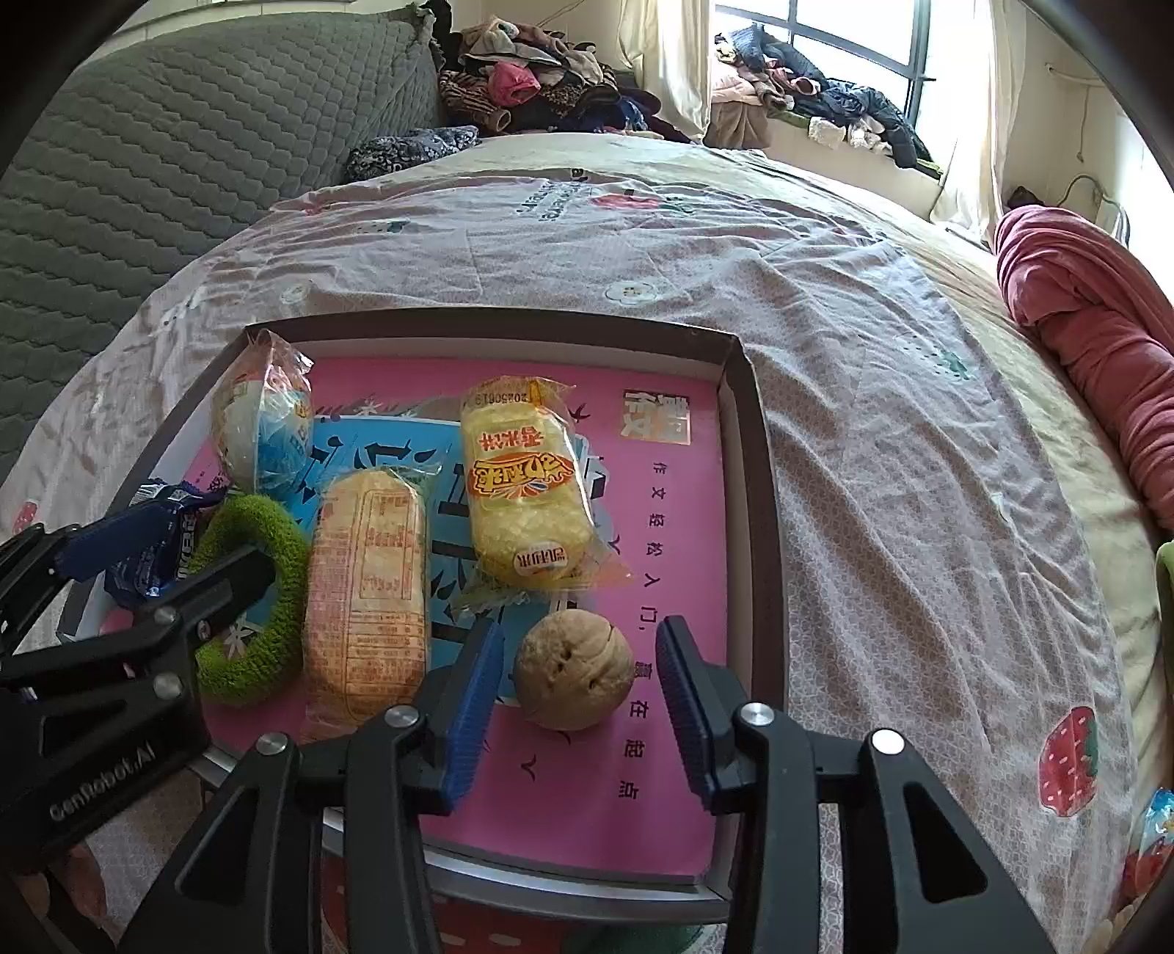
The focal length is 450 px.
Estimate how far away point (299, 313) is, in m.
0.260
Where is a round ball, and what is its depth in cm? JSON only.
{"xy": [572, 664], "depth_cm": 10.5}
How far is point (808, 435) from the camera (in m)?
0.194
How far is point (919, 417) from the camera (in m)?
0.202
